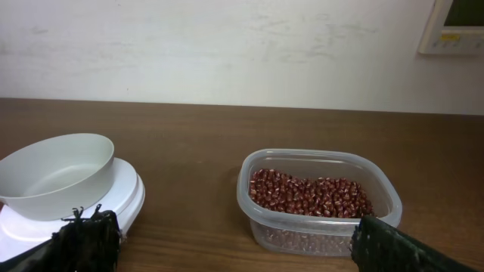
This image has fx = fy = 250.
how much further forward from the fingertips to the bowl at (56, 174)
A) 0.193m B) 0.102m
A) 0.193m

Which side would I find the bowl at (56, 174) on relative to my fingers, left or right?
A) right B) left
B) left

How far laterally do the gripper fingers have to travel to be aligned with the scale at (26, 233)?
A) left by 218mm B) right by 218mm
A) left by 218mm

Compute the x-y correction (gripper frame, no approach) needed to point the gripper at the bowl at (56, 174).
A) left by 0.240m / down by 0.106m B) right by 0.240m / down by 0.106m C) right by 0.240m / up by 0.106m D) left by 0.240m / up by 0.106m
A) left by 0.240m / down by 0.106m

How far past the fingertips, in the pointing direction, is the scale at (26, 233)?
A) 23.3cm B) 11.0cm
B) 11.0cm

